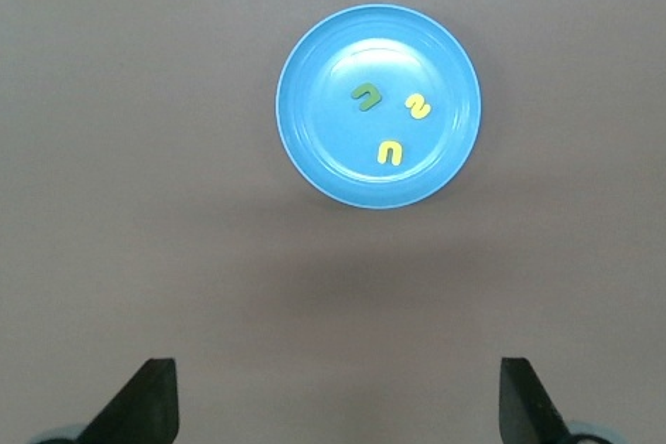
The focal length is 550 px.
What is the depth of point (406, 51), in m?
0.54
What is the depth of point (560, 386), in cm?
60.0
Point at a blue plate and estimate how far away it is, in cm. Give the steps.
Pixel: (378, 94)
Edges: (306, 34), (450, 178)
Span in the image = sqrt((450 - 306)**2 + (178 - 34)**2) = 204 px
Physical span ~ 19.6 cm
Distance from the camera = focal length * physical span / span in the image = 550 * 19.6 / 204 = 52.8 cm
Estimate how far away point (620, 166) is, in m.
0.56
